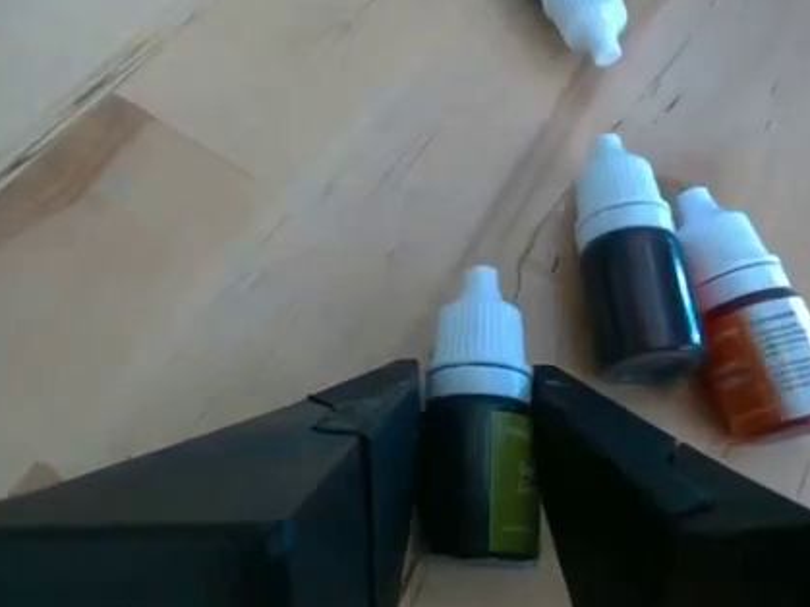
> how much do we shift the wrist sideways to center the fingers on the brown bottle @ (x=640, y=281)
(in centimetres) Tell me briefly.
2.5 cm right.
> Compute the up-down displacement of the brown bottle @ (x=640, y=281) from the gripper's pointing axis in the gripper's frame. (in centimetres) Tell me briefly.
Move 2.0 cm up.
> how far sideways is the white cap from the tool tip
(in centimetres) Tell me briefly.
Just about 0.2 cm left.
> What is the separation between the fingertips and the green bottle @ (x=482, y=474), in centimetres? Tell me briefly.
2.5 cm away.
